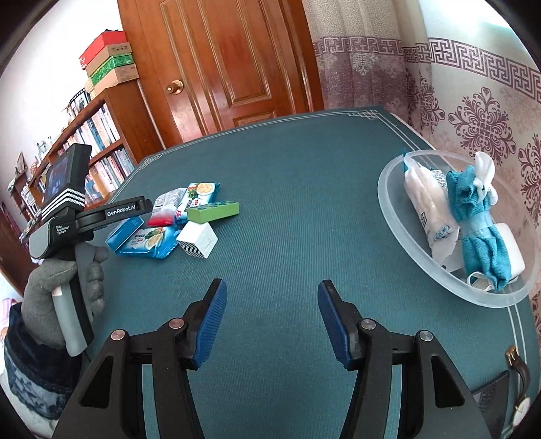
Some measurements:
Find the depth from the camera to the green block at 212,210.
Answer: 22.6 cm
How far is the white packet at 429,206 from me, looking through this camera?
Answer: 14.9 cm
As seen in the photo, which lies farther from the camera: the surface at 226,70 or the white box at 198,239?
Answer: The surface at 226,70
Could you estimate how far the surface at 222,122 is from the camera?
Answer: 85.3 cm
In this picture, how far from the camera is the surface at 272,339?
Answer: 14.7 cm
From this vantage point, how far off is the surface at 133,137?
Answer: 72.8 cm
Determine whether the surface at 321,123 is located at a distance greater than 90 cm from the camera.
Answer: No
